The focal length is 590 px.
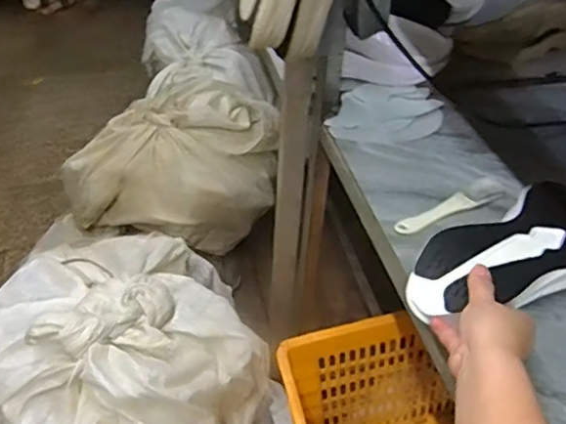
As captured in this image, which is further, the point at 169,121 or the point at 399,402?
the point at 169,121

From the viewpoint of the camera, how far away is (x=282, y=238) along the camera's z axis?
3.445ft

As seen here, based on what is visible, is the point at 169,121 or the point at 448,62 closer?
the point at 448,62

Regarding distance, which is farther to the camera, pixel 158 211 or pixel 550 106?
pixel 158 211

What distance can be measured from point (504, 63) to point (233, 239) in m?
0.858

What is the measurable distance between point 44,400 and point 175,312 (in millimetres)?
259

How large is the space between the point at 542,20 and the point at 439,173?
0.422m

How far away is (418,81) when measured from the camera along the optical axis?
0.923 meters

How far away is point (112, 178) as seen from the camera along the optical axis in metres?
1.546

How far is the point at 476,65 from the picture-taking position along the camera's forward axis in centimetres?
95.9

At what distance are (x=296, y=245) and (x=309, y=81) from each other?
0.302 meters

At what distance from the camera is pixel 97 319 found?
3.244ft

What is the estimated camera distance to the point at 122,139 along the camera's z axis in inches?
60.66

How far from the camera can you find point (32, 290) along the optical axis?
116.0cm

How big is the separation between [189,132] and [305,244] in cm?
61.7

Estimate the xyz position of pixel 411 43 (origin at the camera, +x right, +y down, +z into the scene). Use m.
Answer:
(0.199, -0.263, 0.927)

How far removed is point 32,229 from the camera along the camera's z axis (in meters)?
2.030

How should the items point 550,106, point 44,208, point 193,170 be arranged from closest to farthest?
1. point 550,106
2. point 193,170
3. point 44,208

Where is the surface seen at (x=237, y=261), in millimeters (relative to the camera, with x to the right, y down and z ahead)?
(-135, 144, 1734)

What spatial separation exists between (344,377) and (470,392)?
76.2 centimetres

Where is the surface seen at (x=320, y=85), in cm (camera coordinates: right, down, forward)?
(5.4, -18.6, 87.2)

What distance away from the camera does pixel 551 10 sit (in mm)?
1001

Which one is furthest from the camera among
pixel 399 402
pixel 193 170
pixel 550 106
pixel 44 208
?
pixel 44 208
